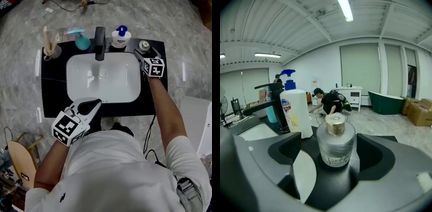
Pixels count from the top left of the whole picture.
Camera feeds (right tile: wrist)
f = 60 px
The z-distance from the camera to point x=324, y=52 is 232.4 centimetres.
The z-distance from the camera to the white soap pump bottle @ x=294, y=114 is 15.4 centimetres.
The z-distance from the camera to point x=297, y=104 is 14.8 centimetres.
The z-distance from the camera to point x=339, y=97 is 153.2 centimetres.
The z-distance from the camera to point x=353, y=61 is 203.0 centimetres.
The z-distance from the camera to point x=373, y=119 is 140.0 centimetres.
